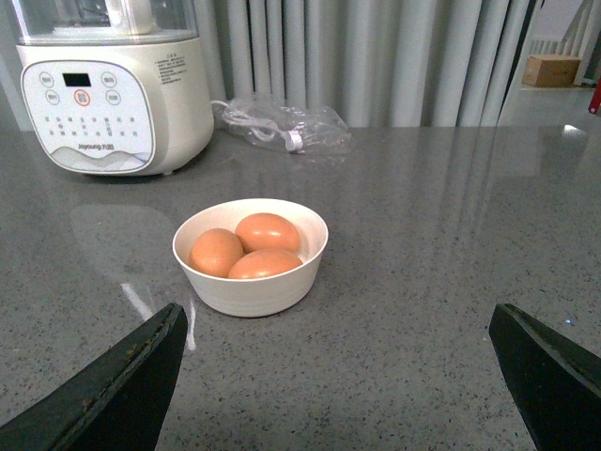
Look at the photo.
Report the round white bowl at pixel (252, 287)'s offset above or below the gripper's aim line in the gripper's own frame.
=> down 8.7 centimetres
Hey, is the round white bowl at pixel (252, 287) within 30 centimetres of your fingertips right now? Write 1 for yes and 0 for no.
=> 1
